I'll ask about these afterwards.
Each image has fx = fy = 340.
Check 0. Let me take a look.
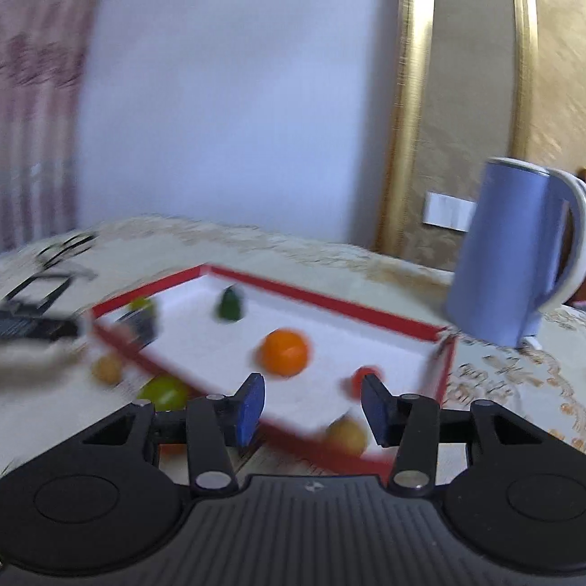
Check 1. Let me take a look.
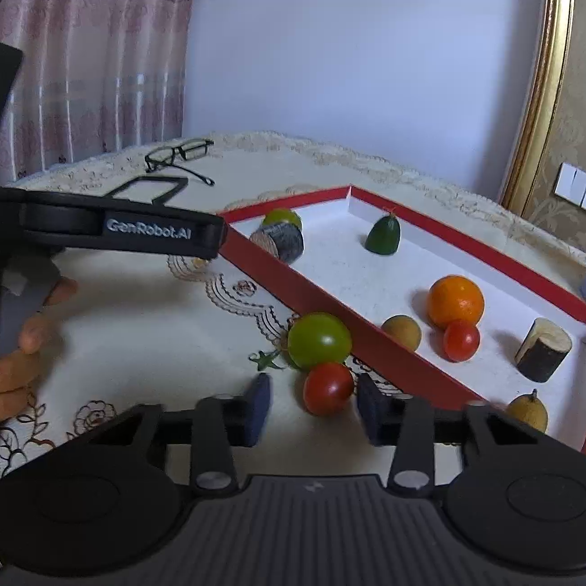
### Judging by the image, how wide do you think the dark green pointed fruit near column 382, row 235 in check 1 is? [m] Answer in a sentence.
The physical width of the dark green pointed fruit near column 382, row 235 in check 1 comes out to 0.029 m.

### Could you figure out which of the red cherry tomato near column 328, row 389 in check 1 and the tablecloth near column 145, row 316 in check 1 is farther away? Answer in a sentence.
Of the two, the red cherry tomato near column 328, row 389 in check 1 and the tablecloth near column 145, row 316 in check 1, the farther is the tablecloth.

